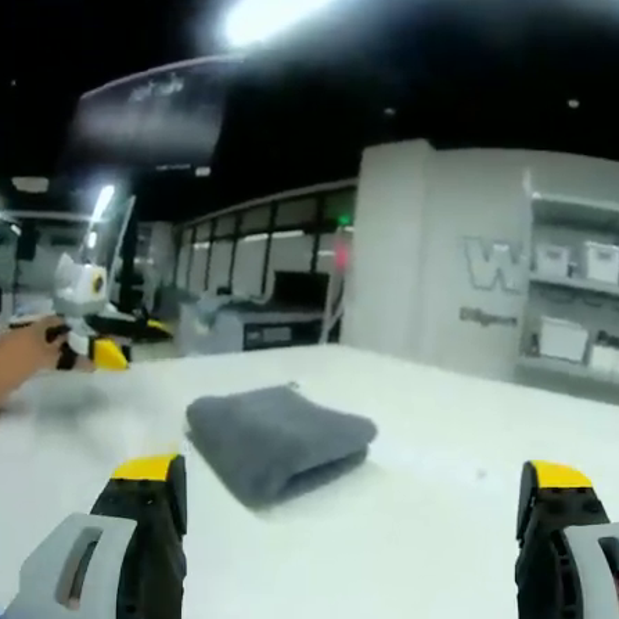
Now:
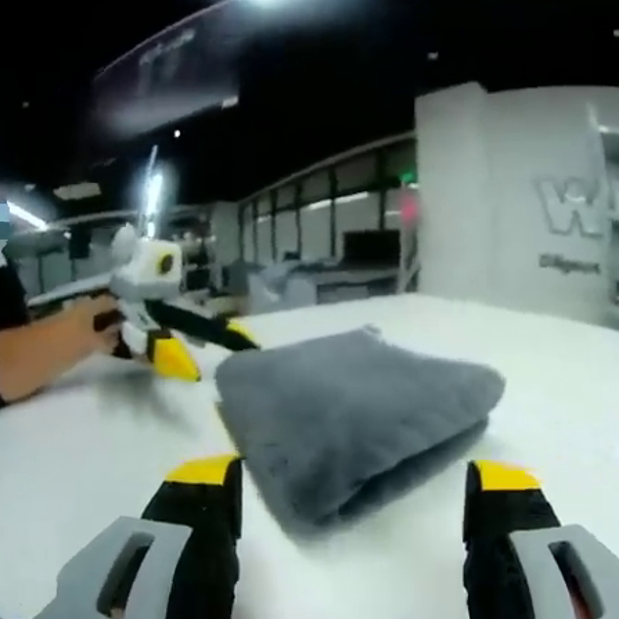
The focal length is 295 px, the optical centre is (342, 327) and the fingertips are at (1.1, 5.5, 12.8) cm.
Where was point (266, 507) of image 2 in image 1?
[231, 493]
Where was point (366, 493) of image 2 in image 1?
[290, 486]
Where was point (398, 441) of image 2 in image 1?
[308, 455]
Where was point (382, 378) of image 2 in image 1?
[300, 422]
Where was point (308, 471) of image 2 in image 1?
[257, 470]
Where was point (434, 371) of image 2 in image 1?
[331, 418]
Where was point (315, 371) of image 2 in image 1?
[251, 413]
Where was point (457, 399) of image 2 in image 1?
[346, 436]
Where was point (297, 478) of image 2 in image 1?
[251, 474]
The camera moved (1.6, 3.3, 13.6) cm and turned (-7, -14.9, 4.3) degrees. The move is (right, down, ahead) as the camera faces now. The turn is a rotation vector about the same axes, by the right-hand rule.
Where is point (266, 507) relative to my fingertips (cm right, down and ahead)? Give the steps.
Same point in image 1: (231, 493)
Lens distortion: too large to triangulate
Estimated depth ≈ 14.5 cm
Right of the camera ≈ -4.4 cm
Down from the camera ≈ 10.6 cm
Offset = (right, down, depth) − fingertips = (-4.4, 10.6, 14.5) − (1.1, 5.5, 12.8) = (-5.5, 5.1, 1.7) cm
Between the fingers? no
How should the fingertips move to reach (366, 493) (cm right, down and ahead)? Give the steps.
Same point in image 1: (290, 486)
Lens distortion: too large to triangulate
Estimated depth ≈ 15.9 cm
Right of the camera ≈ 1.5 cm
Down from the camera ≈ 10.2 cm
Offset = (right, down, depth) − fingertips = (1.5, 10.2, 15.9) − (1.1, 5.5, 12.8) = (0.4, 4.7, 3.1) cm
Between the fingers? no
